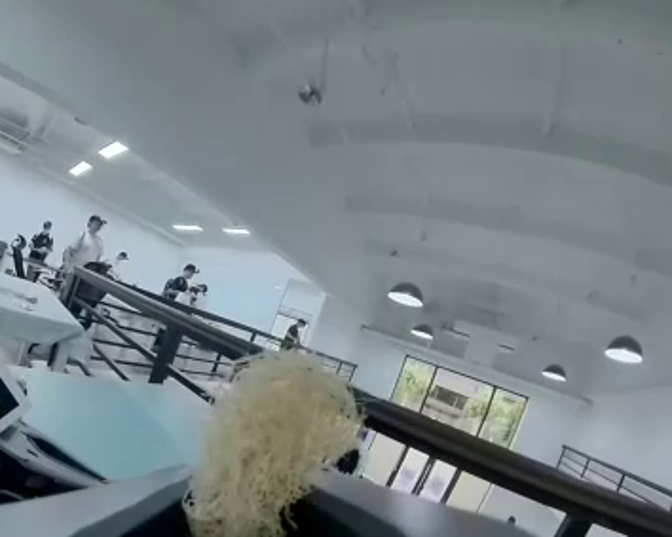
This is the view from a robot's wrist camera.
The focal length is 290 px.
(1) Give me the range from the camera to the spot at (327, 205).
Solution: Approx. 197.6 in
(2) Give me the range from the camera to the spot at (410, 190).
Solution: Approx. 181.9 in
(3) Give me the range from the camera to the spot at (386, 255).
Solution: Approx. 243.3 in
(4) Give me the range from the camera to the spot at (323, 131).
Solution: Approx. 156.8 in
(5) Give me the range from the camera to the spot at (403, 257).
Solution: Approx. 239.5 in
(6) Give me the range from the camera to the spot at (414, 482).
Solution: Approx. 253.5 in
